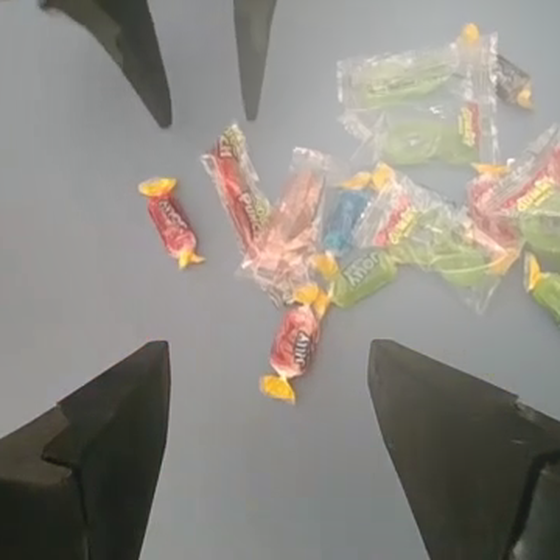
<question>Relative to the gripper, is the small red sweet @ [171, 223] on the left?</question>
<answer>Yes</answer>
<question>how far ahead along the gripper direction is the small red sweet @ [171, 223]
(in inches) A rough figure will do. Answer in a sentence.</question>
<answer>The small red sweet @ [171, 223] is 6 inches ahead.</answer>
